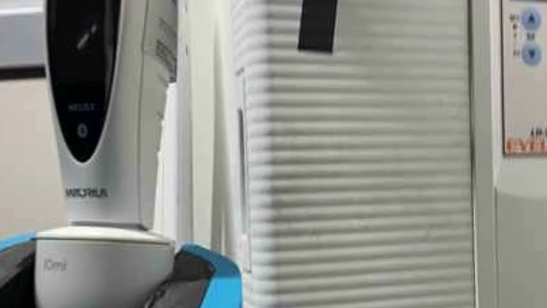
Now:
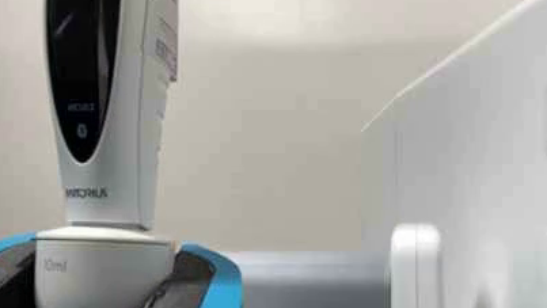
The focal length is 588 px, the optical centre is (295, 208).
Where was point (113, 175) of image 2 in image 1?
moved
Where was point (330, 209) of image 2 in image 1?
hidden
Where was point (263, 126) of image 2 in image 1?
hidden
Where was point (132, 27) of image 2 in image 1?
moved
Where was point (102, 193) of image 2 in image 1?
moved
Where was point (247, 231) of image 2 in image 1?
hidden
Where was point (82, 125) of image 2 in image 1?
on the gripper
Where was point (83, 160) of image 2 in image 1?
on the gripper
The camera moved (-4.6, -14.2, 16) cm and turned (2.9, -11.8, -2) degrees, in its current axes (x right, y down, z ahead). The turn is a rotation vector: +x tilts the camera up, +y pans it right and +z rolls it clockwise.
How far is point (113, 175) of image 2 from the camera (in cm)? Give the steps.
Match in image 1: it moved, so can't triangulate
Depth ≈ 12.1 cm
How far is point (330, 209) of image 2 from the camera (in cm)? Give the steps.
Match in image 1: hidden, so can't triangulate
Depth ≈ 91.0 cm
